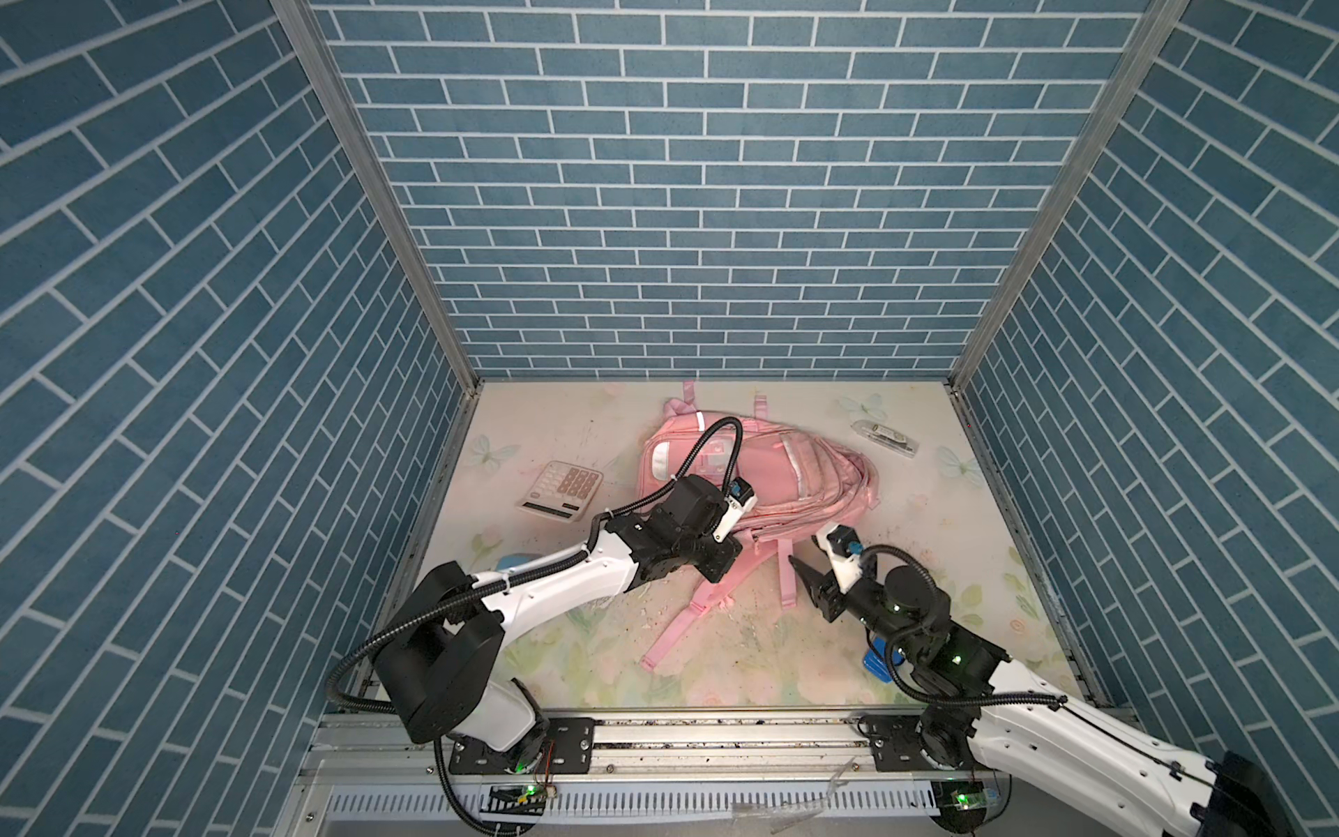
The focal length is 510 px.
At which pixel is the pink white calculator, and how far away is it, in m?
(561, 490), 1.011 m
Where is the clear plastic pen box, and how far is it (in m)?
(892, 439), 1.114 m
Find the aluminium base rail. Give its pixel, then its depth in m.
(628, 752), 0.755 m
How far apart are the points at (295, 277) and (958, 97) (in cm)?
103.1
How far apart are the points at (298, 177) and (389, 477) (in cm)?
50.1
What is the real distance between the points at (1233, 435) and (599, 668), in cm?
92.3
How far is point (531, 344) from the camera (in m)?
1.20
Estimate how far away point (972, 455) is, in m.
1.11
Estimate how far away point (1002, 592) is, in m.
0.91
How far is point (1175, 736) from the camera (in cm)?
72.0
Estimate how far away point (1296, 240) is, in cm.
57.1
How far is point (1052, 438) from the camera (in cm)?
95.9
